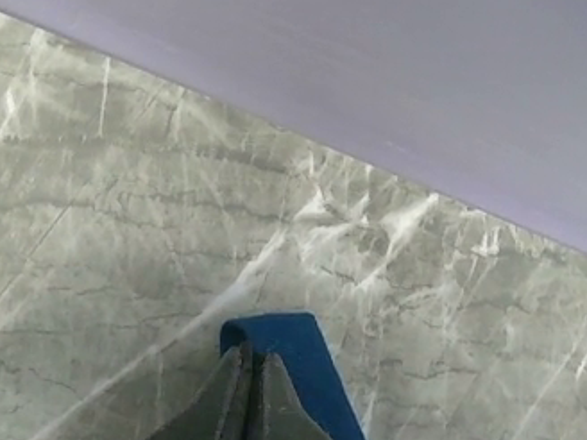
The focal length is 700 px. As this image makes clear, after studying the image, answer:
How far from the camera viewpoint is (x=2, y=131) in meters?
0.157

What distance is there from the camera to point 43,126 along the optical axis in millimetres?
160

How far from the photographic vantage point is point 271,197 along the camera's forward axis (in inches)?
6.94

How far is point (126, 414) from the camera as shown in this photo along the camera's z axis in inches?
6.04

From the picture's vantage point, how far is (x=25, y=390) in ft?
0.483

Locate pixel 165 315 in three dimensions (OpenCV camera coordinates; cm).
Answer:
(-3.0, 2.2, 16.1)

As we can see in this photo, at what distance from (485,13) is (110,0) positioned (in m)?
0.089

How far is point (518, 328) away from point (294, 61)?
95 millimetres

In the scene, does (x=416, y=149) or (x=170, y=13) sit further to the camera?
(x=416, y=149)

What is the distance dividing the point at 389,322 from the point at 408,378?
0.015 metres

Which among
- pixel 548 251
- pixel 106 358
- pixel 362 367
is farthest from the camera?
pixel 548 251

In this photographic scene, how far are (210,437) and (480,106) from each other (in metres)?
0.126

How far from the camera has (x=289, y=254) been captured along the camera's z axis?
175mm

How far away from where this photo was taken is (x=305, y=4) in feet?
0.566

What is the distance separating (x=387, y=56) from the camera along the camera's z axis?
0.179 metres

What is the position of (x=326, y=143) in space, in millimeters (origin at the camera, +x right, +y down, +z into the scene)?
(9, -19, 185)

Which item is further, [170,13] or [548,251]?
[548,251]

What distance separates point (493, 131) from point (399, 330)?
5.9 centimetres

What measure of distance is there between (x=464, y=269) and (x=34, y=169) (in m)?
0.113

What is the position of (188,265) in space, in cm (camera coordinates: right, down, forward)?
(-2.5, 1.1, 16.6)

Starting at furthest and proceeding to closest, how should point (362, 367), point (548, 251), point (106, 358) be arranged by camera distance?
point (548, 251), point (362, 367), point (106, 358)

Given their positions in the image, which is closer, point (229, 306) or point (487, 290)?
point (229, 306)

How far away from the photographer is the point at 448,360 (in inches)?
7.28
